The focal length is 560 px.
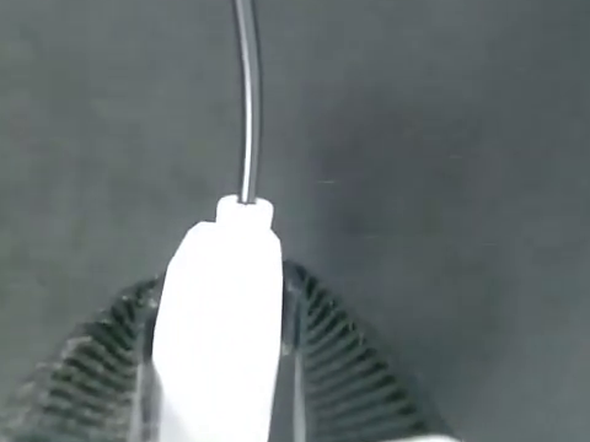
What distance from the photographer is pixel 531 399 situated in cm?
22.4

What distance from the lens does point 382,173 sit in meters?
0.184

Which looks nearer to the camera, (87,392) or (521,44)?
(87,392)

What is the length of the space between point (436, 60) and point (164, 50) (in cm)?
8.4

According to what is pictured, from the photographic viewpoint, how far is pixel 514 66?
18.4 centimetres

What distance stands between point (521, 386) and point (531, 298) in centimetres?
3.7

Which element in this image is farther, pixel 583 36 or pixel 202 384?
pixel 583 36

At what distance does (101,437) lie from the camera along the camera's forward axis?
0.267 ft

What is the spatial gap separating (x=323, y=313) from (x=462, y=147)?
0.100 meters

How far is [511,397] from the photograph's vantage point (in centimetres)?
22.1

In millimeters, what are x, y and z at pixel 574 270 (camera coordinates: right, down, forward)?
(100, 18, 209)

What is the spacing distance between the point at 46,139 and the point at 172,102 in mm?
38

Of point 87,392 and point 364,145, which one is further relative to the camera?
point 364,145

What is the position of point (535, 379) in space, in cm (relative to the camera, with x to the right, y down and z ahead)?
(9.1, 6.1, 22.1)

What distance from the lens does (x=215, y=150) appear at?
17.1 centimetres

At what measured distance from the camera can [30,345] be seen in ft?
0.582

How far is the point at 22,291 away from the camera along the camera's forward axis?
17.2cm
